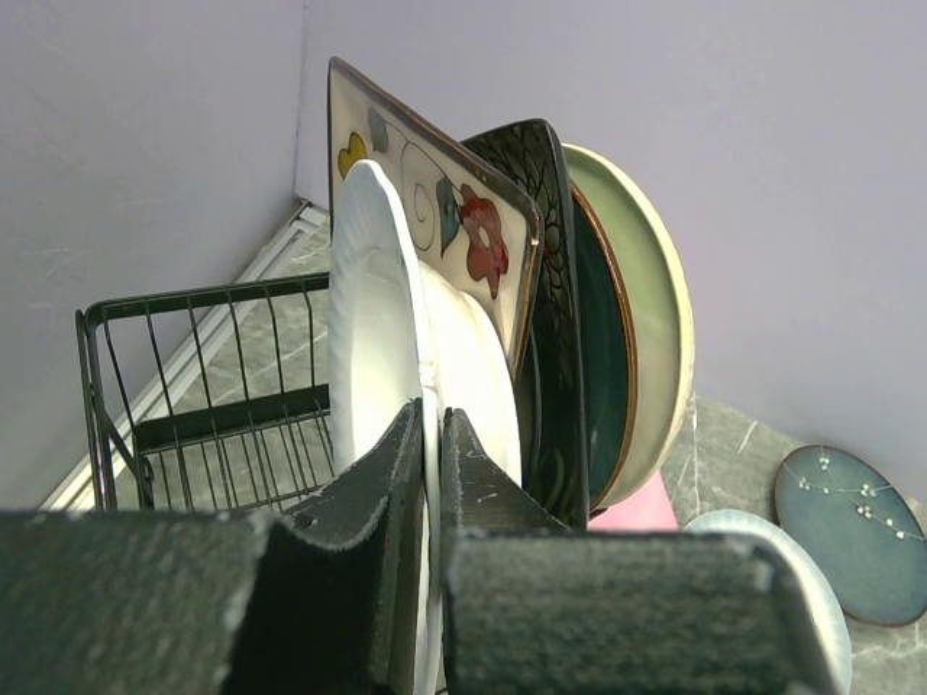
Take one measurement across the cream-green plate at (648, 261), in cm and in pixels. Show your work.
True span ~ 14.5 cm
Edges: (622, 171), (652, 474)
Span in the image = sqrt((652 - 622)**2 + (474 - 171)**2) = 304 px
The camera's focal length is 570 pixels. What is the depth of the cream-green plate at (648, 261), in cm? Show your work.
Depth = focal length * true span / span in the image = 570 * 14.5 / 304 = 27.2 cm
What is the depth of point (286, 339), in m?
0.623
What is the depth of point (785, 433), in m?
0.751
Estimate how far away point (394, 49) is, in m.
0.560
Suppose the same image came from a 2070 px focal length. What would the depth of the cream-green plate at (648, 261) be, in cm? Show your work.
Depth = focal length * true span / span in the image = 2070 * 14.5 / 304 = 98.7 cm
